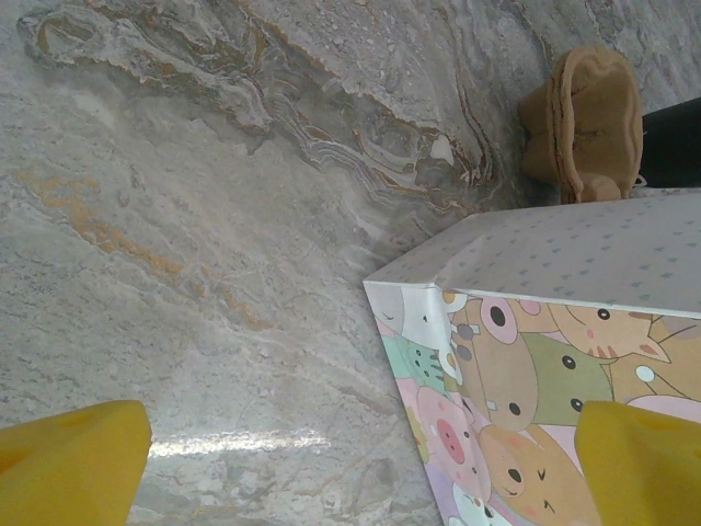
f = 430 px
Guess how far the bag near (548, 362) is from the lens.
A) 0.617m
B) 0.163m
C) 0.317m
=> B) 0.163m
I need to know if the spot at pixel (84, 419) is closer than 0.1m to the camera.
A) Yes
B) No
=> A) Yes
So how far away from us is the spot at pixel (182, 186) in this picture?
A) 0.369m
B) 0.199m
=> B) 0.199m
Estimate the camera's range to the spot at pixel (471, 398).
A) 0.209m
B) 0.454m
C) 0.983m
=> A) 0.209m
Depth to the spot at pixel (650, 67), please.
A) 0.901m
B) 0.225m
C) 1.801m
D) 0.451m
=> D) 0.451m
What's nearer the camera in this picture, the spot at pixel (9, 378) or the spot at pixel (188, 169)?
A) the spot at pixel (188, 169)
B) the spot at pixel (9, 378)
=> B) the spot at pixel (9, 378)
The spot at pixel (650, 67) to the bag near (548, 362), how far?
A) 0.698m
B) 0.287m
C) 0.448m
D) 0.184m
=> C) 0.448m
